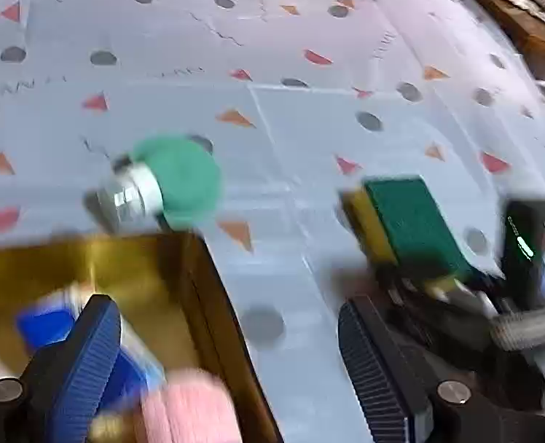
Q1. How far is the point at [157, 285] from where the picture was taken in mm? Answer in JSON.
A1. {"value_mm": 277}

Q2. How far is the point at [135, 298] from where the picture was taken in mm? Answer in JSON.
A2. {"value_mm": 269}

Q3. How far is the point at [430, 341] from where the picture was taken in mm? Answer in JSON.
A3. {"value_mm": 255}

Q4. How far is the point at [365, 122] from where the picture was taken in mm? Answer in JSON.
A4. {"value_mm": 464}

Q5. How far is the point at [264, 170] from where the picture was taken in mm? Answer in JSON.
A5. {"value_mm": 377}

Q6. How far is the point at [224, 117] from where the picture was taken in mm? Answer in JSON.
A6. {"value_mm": 405}

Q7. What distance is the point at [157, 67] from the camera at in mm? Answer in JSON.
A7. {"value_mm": 447}

